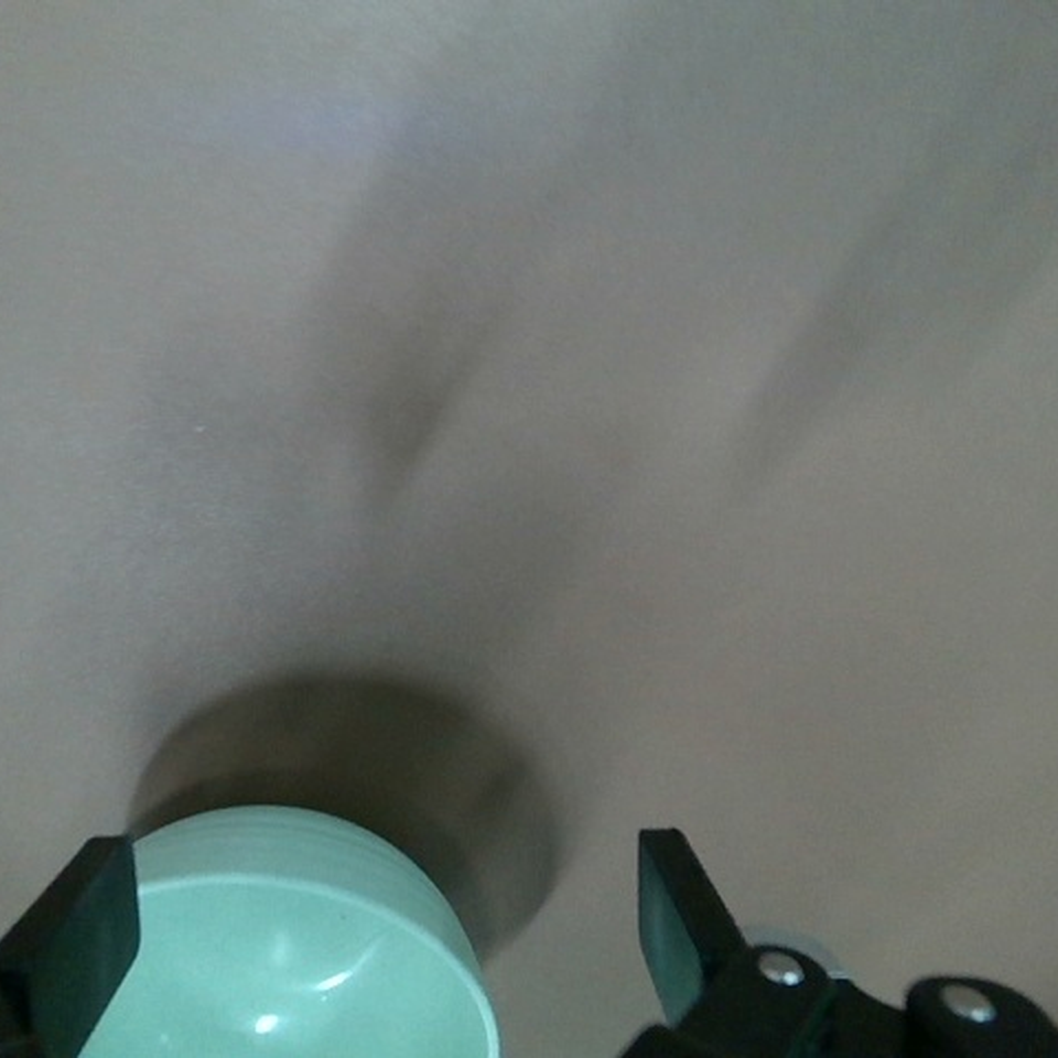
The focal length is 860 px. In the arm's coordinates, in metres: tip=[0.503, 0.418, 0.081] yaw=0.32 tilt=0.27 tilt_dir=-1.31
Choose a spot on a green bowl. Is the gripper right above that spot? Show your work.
Green bowl: at (245, 970)
Spot straight below the gripper: (411, 635)
Gap right in the picture ≈ -0.051 m
Gap up in the picture ≈ -0.101 m
Picture right, in the arm's axes = (cos(yaw), sin(yaw)) = (cos(0.32), sin(0.32)) = (0.949, 0.315)
Picture up, in the arm's axes = (-sin(yaw), cos(yaw)) = (-0.315, 0.949)
Move = gap right × picture right + gap up × picture up = -0.051 × (0.949, 0.315) + (-0.101) × (-0.315, 0.949) = (-0.017, -0.112) m
Goal = tip + move = (0.503, 0.418) + (-0.017, -0.112) = (0.486, 0.306) m
Distance to move = √((-0.017)² + (-0.112)²) = 0.113 m
Lined up (within 0.02 m)? 0.113 ≥ 0.02, so no
